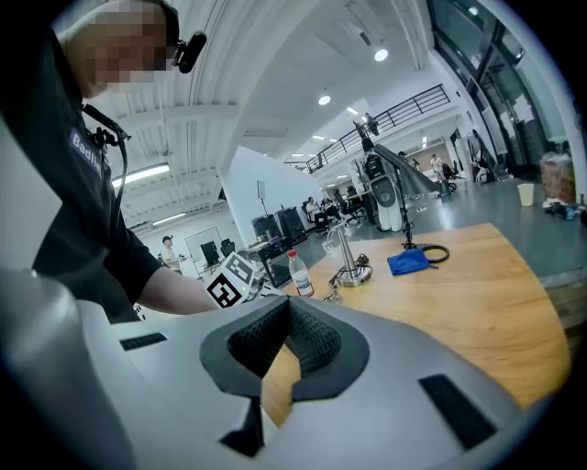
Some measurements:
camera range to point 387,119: 3.66 metres
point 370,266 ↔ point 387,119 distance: 6.13 metres
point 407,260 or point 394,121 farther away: point 394,121
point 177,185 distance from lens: 2.62 metres
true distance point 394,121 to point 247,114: 5.30 metres
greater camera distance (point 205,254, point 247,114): point 205,254
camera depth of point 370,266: 0.55 metres
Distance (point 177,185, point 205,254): 1.78 metres
